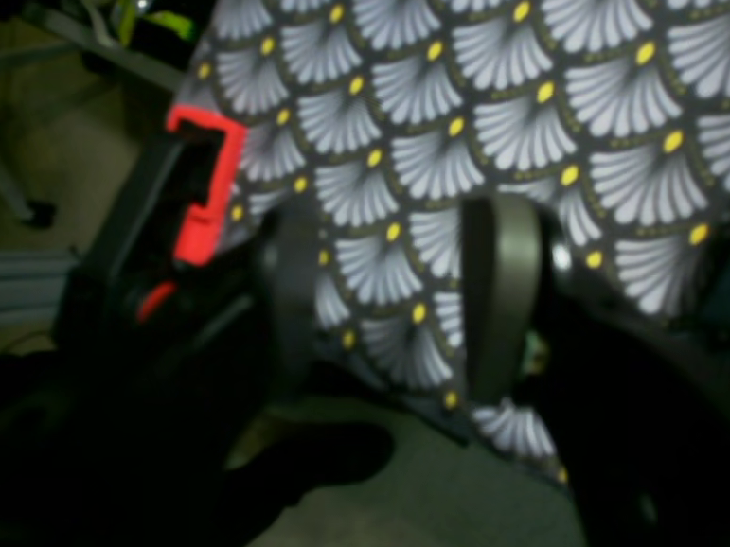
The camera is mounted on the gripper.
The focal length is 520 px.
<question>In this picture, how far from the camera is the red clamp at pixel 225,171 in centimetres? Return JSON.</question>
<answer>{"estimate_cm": 19.1}</answer>
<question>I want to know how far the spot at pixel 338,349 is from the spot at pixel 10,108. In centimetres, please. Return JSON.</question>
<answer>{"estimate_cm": 163.8}</answer>
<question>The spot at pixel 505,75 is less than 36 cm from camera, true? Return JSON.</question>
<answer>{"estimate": true}</answer>
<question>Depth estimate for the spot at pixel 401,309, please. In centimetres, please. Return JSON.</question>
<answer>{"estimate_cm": 17.1}</answer>
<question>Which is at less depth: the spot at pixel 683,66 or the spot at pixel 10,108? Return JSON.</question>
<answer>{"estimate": "spot at pixel 683,66"}</answer>
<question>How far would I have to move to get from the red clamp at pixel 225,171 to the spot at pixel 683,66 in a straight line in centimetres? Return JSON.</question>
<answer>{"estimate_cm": 15.2}</answer>
